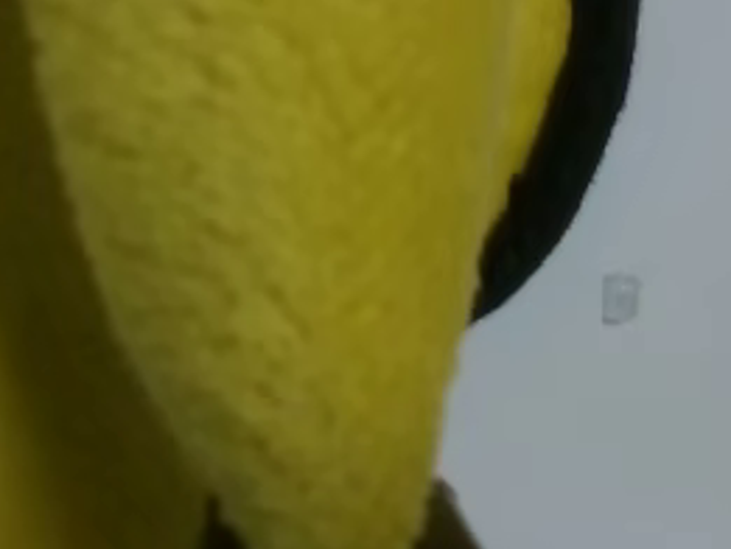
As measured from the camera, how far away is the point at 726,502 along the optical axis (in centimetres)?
26.5

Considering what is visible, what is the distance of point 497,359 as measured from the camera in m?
0.241

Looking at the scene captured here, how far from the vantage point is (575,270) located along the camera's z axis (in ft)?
0.792

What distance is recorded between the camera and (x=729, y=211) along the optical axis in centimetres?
24.8

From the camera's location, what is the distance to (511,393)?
244 mm

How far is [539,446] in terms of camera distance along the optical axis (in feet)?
0.816
